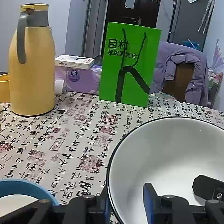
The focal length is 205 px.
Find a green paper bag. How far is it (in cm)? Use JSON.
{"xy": [128, 64], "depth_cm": 64.6}
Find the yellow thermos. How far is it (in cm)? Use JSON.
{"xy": [32, 61], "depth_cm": 46.6}
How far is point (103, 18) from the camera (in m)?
4.212
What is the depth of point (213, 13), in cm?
247.1
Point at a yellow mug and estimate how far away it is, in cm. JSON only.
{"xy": [0, 87], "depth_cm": 56.9}
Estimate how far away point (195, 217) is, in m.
0.091
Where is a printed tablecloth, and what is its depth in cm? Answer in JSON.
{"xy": [65, 143], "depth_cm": 46.7}
